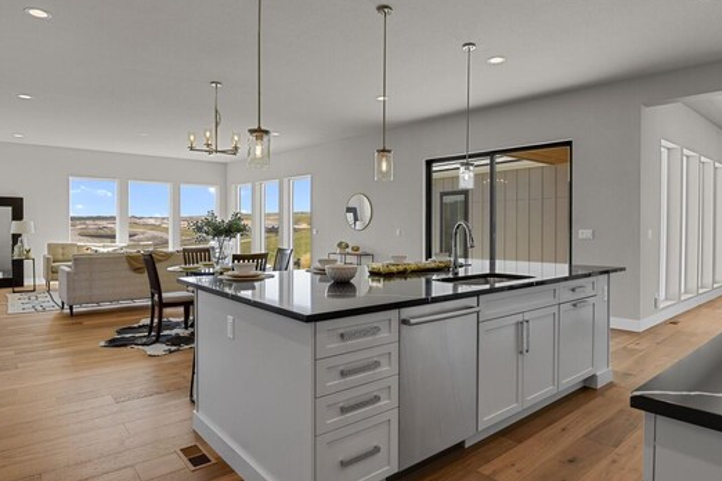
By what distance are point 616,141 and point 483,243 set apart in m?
2.14

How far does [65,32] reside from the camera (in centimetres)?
381

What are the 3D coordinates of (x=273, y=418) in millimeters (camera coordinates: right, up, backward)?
(-365, -737, -1993)

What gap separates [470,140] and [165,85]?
392cm

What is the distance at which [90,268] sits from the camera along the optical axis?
20.2ft

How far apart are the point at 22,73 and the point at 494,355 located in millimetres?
5339

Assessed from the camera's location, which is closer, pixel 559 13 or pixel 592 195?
pixel 559 13

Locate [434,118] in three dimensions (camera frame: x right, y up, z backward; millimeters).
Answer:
(1085, 1796, -6944)

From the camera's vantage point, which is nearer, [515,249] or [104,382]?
[104,382]

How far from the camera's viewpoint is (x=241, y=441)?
2.26m

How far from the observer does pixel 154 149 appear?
9845mm

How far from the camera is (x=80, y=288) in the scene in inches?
241

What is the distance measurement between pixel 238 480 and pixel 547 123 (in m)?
5.15

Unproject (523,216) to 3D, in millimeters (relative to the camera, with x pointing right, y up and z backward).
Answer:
(2091, 313, -6108)

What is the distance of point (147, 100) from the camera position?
592 centimetres

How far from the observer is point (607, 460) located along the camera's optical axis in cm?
241

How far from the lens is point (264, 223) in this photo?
11.1 metres

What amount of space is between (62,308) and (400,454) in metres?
6.17

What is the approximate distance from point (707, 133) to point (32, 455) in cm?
879

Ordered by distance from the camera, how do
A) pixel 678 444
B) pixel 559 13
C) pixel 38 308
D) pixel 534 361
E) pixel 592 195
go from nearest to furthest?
pixel 678 444, pixel 534 361, pixel 559 13, pixel 592 195, pixel 38 308

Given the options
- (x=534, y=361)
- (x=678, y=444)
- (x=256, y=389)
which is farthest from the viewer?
(x=534, y=361)

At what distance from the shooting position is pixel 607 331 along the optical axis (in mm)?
3553
